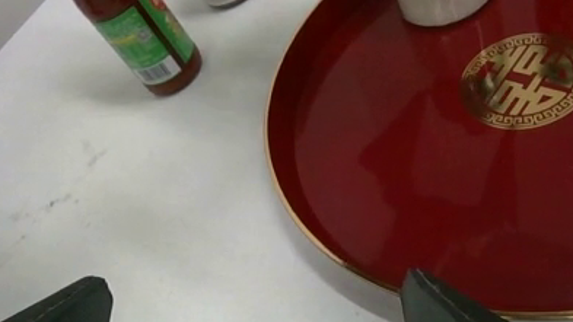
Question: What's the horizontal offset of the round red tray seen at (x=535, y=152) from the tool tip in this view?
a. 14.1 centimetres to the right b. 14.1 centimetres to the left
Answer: a

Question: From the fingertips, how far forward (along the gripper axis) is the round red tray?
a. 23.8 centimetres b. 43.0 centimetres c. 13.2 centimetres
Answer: c

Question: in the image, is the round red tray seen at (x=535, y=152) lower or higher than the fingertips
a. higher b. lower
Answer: a

